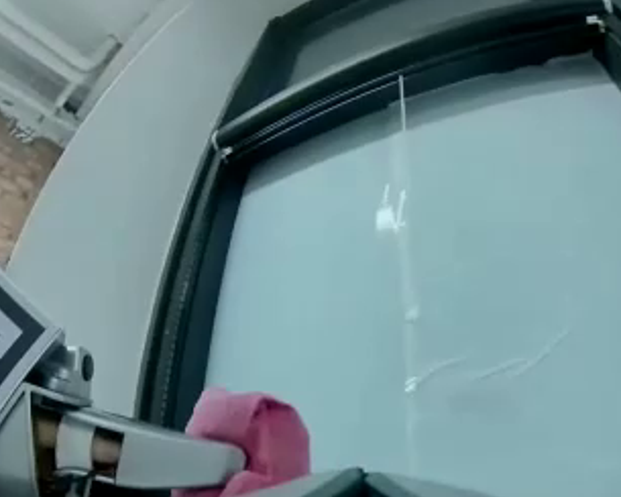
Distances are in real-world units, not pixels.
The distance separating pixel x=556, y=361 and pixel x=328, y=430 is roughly 29 cm.
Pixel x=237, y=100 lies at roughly 88 cm from the camera.
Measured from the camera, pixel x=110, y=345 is 50 cm away.
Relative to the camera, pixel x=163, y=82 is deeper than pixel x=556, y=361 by 49 cm.
